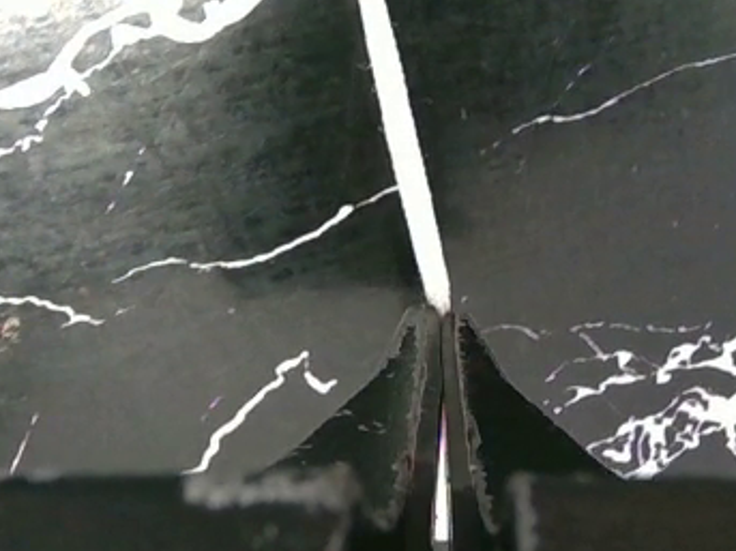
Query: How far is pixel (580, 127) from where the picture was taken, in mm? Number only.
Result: 150
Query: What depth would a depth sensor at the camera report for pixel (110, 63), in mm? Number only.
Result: 138
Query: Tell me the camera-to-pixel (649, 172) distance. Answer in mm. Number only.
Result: 155
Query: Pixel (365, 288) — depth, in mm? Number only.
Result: 161
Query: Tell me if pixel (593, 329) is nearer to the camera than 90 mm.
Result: No
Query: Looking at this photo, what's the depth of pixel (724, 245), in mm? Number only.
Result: 164
